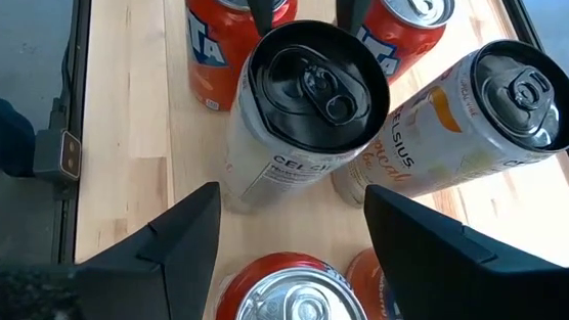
Q1. Report the distance the red can at pixel [407, 6] lies ahead of the fingertips along the gripper's heading.
A1. ~114 millimeters

Q2. the move, not forward, that aims the claw at the red can at pixel [407, 6]?
A2. Right 70 millimeters / up 60 millimeters

Q3. How far are the pincers' tips from the orange can at pixel [233, 15]?
A3. ~106 millimeters

